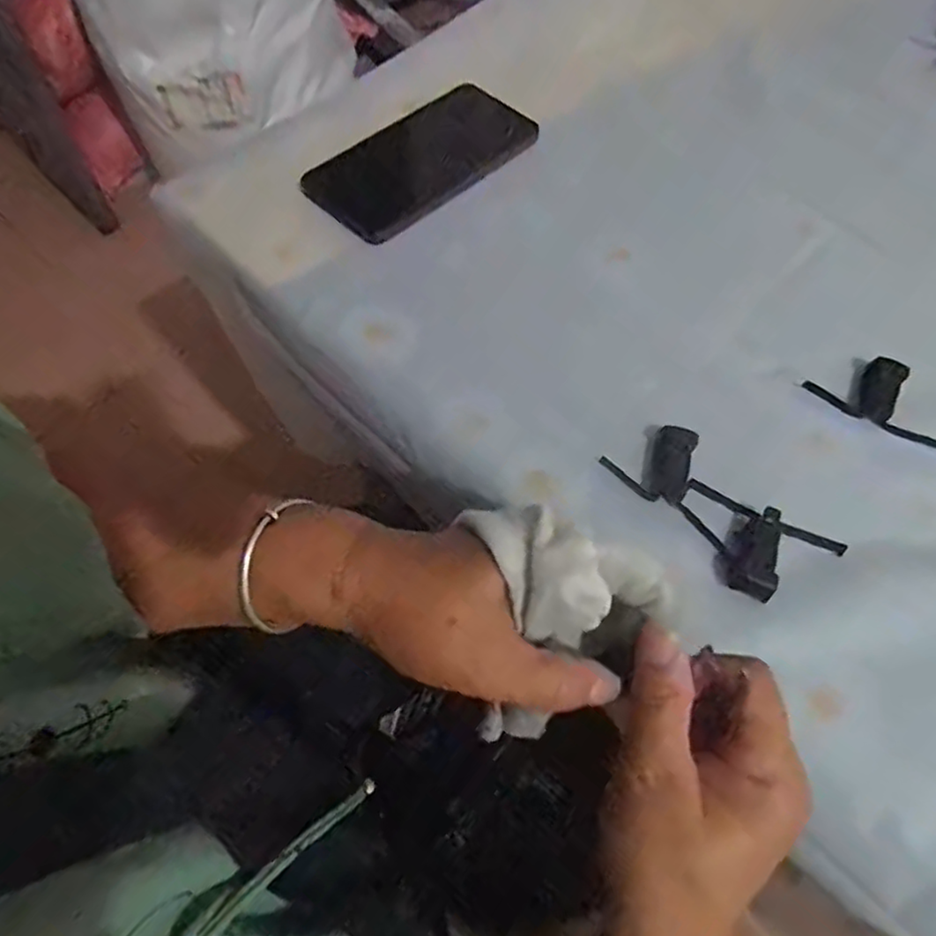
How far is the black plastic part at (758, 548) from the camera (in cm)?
33.4
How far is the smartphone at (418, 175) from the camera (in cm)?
46.2
